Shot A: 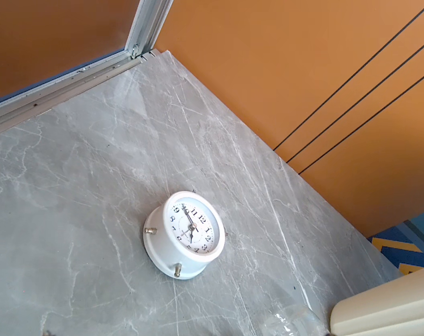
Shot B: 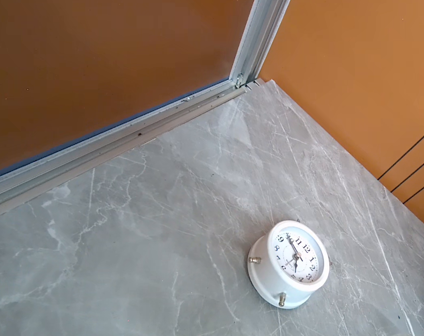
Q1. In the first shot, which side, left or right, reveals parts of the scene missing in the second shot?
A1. Right.

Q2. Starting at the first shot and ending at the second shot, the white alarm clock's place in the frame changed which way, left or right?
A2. Right.

